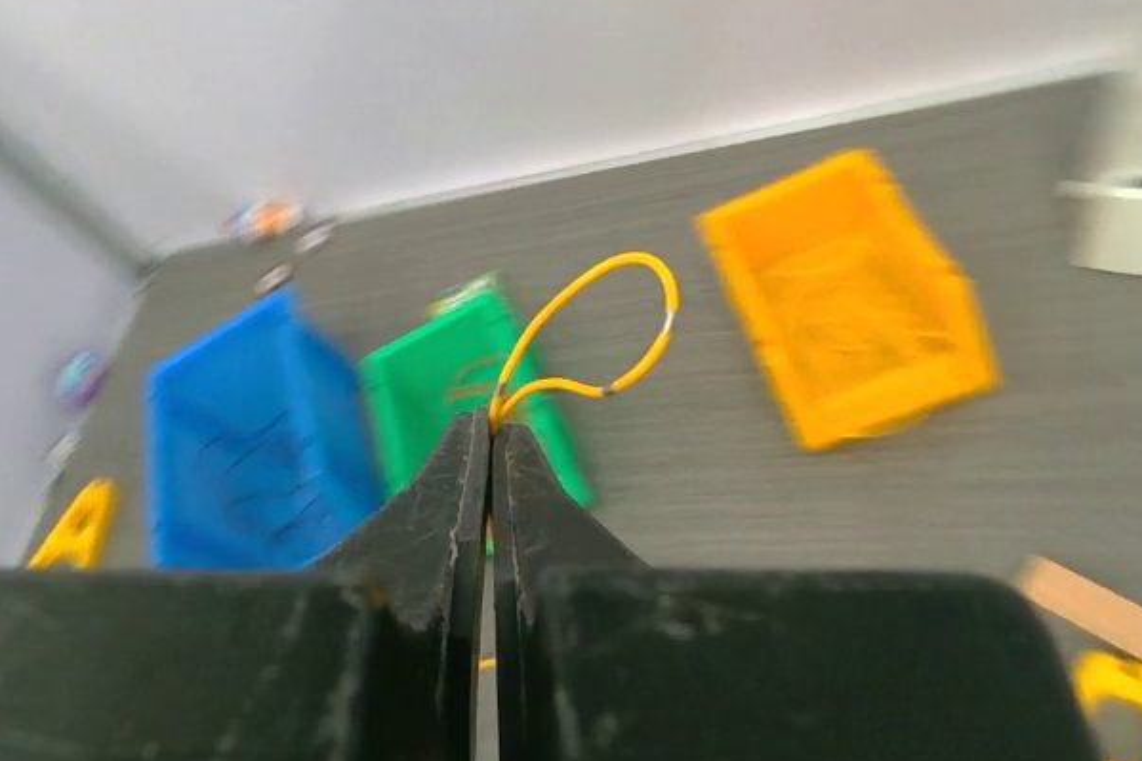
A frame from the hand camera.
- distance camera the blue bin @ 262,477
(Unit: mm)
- 754 millimetres.
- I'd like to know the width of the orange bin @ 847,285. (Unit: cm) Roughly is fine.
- 13 centimetres.
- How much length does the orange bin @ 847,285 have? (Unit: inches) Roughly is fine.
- 7 inches.
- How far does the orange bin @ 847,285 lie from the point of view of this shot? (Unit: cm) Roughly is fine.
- 61 centimetres.
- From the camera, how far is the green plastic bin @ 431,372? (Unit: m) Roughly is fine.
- 0.68 metres.
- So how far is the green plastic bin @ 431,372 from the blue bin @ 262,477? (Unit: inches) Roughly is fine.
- 8 inches.
